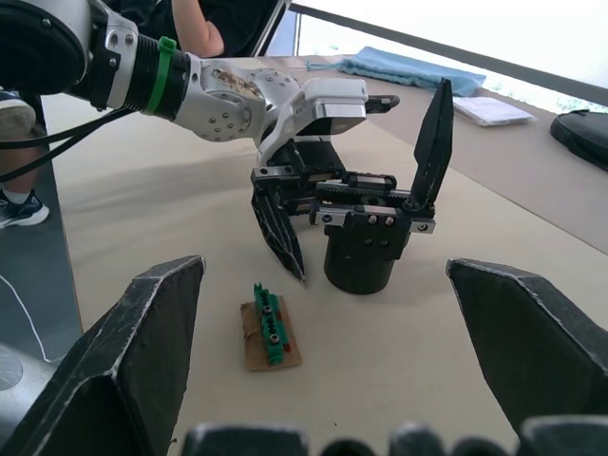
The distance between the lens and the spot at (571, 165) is 473 mm.
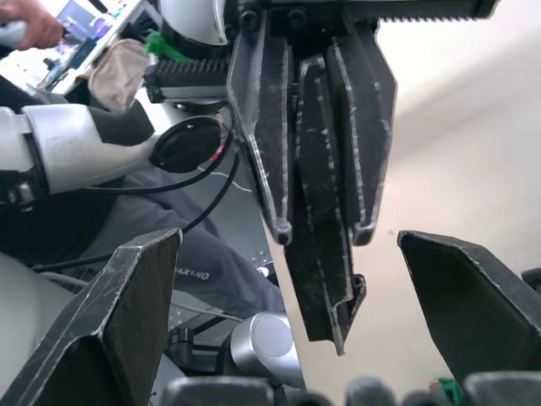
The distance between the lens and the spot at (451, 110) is 303 mm.
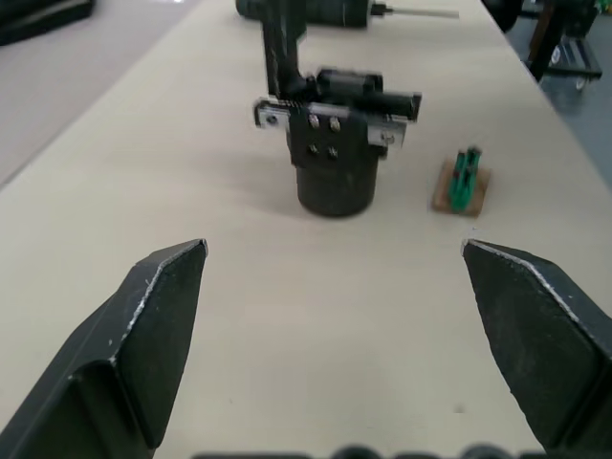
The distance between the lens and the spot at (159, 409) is 70 mm.
